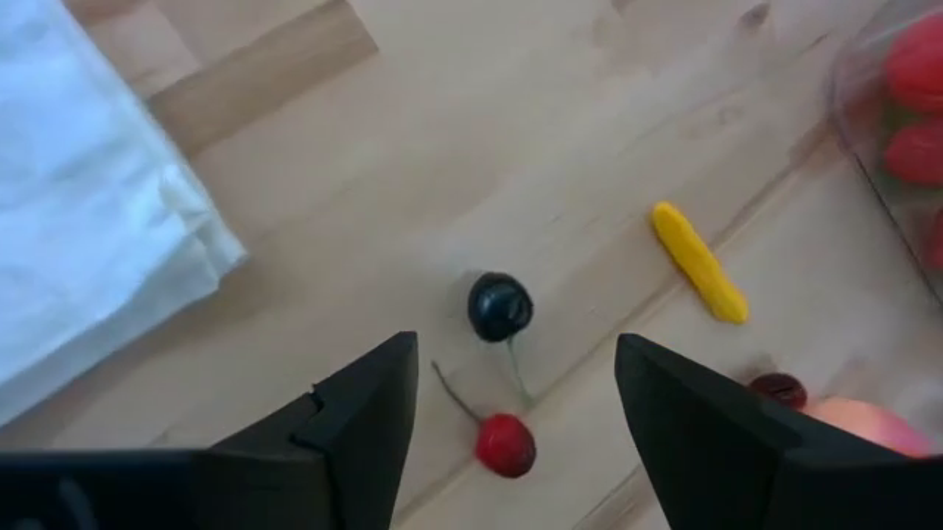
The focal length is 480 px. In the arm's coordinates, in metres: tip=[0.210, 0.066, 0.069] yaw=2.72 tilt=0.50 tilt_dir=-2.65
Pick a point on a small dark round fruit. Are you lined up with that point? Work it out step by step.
Small dark round fruit: at (498, 299)
Spot straight below the gripper: (442, 329)
Error right in the picture ≈ 0.016 m
Error up in the picture ≈ 0.011 m
Picture right, in the arm's axes = (cos(yaw), sin(yaw)) = (cos(2.72), sin(2.72)) = (-0.912, 0.409)
Picture up, in the arm's axes = (-sin(yaw), cos(yaw)) = (-0.409, -0.912)
Move = error right · picture right + error up · picture up = 0.016 · (-0.912, 0.409) + 0.011 · (-0.409, -0.912) = (-0.019, -0.003) m
Target = tip + move = (0.210, 0.066) + (-0.019, -0.003) = (0.191, 0.063) m
Distance to move = √((-0.019)² + (-0.003)²) = 0.019 m
Lined up (within 0.02 m)? 0.019 < 0.02, so yes
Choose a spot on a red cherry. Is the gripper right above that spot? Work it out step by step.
Red cherry: at (506, 448)
Spot straight below the gripper: (442, 329)
Error right in the picture ≈ 0.019 m
Error up in the picture ≈ -0.041 m
Picture right, in the arm's axes = (cos(yaw), sin(yaw)) = (cos(2.72), sin(2.72)) = (-0.912, 0.409)
Picture up, in the arm's axes = (-sin(yaw), cos(yaw)) = (-0.409, -0.912)
Move = error right · picture right + error up · picture up = 0.019 · (-0.912, 0.409) + (-0.041) · (-0.409, -0.912) = (-0.001, 0.045) m
Target = tip + move = (0.210, 0.066) + (-0.001, 0.045) = (0.209, 0.111) m
Distance to move = √((-0.001)² + 0.045²) = 0.045 m
Lined up (within 0.02 m)? 0.045 ≥ 0.02, so no
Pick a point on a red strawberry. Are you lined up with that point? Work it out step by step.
Red strawberry: at (915, 149)
Spot straight below the gripper: (442, 329)
Error right in the picture ≈ 0.227 m
Error up in the picture ≈ 0.082 m
Picture right, in the arm's axes = (cos(yaw), sin(yaw)) = (cos(2.72), sin(2.72)) = (-0.912, 0.409)
Picture up, in the arm's axes = (-sin(yaw), cos(yaw)) = (-0.409, -0.912)
Move = error right · picture right + error up · picture up = 0.227 · (-0.912, 0.409) + 0.082 · (-0.409, -0.912) = (-0.241, 0.018) m
Target = tip + move = (0.210, 0.066) + (-0.241, 0.018) = (-0.031, 0.084) m
Distance to move = √((-0.241)² + 0.018²) = 0.242 m
Lined up (within 0.02 m)? 0.242 ≥ 0.02, so no
